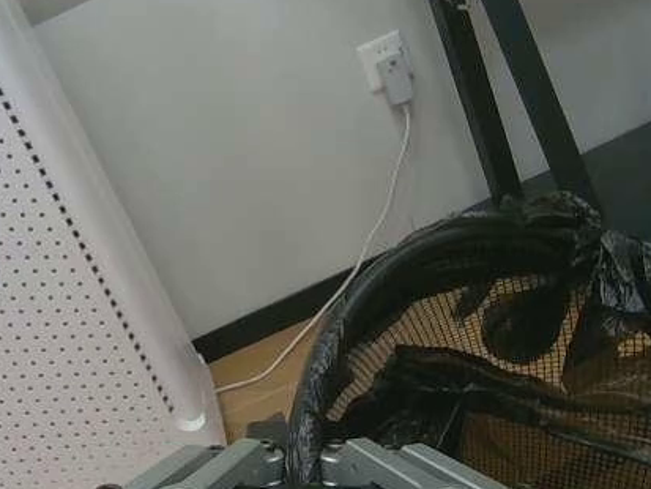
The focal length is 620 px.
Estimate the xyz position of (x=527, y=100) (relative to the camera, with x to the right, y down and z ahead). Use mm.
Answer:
(284, -203, 931)

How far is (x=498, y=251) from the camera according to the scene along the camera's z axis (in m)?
0.257

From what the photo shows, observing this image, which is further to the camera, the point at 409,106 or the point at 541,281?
the point at 409,106

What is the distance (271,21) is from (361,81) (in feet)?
0.639

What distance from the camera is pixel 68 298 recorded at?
631 mm

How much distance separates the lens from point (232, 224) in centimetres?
118.2

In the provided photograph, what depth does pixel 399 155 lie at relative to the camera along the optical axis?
4.012 feet

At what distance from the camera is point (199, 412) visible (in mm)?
717

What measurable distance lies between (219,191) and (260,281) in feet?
0.636

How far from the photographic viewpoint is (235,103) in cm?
113.7

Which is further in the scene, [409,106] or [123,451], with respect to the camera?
[409,106]

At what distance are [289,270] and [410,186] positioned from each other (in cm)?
28.6

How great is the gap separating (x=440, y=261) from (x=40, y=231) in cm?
49.5

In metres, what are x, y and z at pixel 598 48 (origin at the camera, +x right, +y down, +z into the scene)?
(0.516, -0.371, 1.266)

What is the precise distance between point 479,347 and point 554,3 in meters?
1.129

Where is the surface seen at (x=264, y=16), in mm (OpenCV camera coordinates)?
(-110, -399, 1117)

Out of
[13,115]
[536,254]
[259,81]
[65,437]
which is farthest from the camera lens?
[259,81]

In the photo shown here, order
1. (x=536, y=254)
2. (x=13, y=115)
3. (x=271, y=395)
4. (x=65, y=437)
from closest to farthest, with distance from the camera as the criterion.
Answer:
(x=536, y=254) → (x=13, y=115) → (x=65, y=437) → (x=271, y=395)

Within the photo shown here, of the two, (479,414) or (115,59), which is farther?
(115,59)

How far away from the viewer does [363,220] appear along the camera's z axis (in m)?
1.233

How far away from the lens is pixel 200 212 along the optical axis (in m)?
1.164

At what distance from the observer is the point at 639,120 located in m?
1.314

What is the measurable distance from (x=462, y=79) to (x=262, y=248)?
46.4 cm
